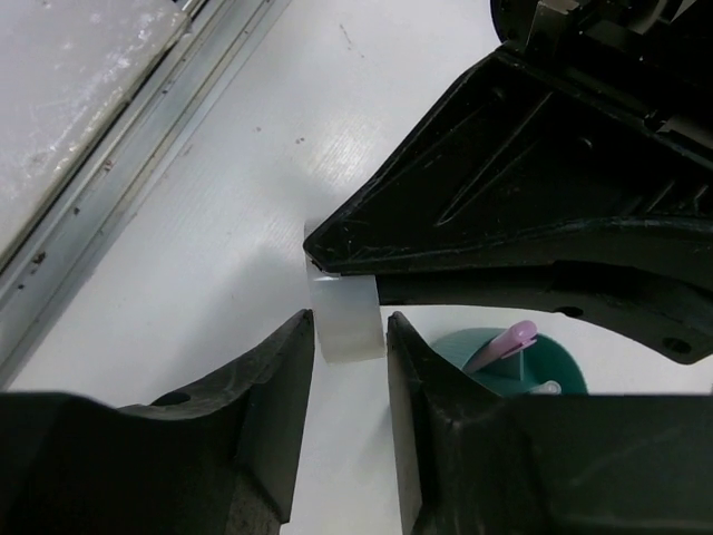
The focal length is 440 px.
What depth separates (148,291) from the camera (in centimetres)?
37.7

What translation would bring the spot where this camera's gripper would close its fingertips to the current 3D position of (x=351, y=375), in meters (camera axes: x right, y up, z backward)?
(-0.009, -0.089, -0.277)

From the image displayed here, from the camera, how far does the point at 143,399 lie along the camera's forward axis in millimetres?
368

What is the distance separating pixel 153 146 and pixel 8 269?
0.152 m

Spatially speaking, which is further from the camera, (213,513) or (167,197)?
(167,197)

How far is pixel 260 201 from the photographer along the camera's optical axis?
0.413 metres

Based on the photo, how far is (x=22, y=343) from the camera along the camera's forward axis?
34.7 centimetres

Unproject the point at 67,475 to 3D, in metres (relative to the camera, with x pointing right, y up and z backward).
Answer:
(-0.024, -0.017, -0.035)

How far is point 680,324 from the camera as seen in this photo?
0.123m

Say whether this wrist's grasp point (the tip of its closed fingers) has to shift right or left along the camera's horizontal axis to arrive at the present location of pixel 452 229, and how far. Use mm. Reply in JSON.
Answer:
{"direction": "right", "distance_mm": 30}

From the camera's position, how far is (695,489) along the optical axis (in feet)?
0.098

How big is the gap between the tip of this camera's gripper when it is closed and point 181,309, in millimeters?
283

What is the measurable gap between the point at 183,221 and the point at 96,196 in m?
0.073

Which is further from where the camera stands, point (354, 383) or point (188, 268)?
point (354, 383)

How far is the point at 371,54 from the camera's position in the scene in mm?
461

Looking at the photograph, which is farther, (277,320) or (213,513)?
(277,320)

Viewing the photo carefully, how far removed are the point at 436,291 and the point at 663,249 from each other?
0.188 feet

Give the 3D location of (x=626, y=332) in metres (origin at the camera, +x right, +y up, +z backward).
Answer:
(0.082, -0.022, -0.136)

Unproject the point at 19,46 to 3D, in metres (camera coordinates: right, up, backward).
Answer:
(-0.287, 0.180, -0.358)

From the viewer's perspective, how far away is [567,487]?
30mm

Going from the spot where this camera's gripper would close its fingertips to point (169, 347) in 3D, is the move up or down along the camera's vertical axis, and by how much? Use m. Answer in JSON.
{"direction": "down", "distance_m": 0.053}

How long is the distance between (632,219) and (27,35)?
0.466 meters

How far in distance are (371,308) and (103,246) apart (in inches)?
13.10

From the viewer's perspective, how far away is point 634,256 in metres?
0.106

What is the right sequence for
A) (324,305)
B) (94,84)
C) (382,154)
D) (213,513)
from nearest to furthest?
(213,513)
(324,305)
(94,84)
(382,154)

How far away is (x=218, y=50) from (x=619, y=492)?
1.538 feet

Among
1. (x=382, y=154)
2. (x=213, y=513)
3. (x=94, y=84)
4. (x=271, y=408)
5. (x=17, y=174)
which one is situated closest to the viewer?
(x=213, y=513)
